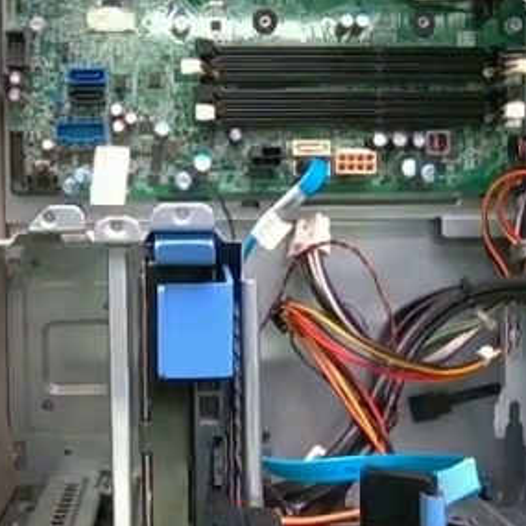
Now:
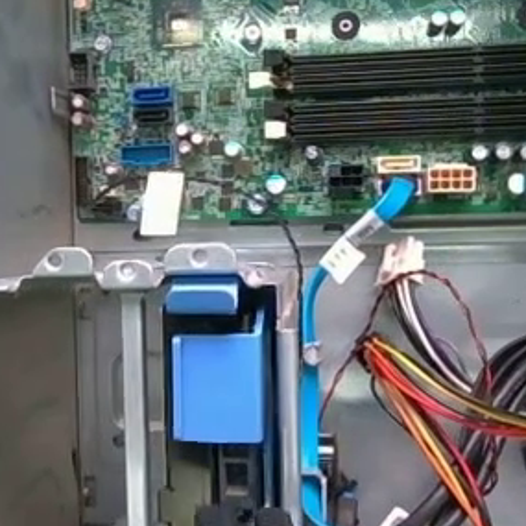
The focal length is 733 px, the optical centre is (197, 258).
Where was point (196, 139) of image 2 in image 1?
[130, 118]
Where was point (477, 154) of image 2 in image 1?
[377, 141]
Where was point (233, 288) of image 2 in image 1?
[211, 243]
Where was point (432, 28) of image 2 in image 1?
[340, 28]
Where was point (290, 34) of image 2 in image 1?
[215, 25]
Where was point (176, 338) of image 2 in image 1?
[160, 287]
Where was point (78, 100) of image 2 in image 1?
[15, 77]
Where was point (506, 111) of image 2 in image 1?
[401, 105]
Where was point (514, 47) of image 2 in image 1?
[407, 49]
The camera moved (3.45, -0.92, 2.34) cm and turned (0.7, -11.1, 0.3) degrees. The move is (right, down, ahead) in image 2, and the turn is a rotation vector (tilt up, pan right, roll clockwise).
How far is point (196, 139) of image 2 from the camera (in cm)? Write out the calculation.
Same point in image 1: (130, 118)
Lens distortion: small
Without the rotation = (130, 118) rotated by (-0.7, 11.1, -0.3) degrees = (272, 127)
Parallax in x = 272 - 196 = 76 px
Pixels from centre = 272 - 197 = 75 px
Depth = (focal length × move right - pixels from centre × move ahead) / parallax = (733 × 3.45 - 75 × 2.34) / 76 = (2528.85 - 175.5) / 76 = 2353.35 / 76 = 31.0 cm
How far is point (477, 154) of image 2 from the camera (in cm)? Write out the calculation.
Same point in image 1: (377, 141)
Lens distortion: small
Without the rotation = (377, 141) rotated by (-0.7, 11.1, -0.3) degrees = (536, 141)
Parallax in x = 536 - 477 = 59 px
Pixels from centre = 536 - 197 = 339 px
Depth = (focal length × move right - pixels from centre × move ahead) / parallax = (733 × 3.45 - 339 × 2.34) / 59 = (2528.85 - 793.26) / 59 = 1735.59 / 59 = 29.4 cm
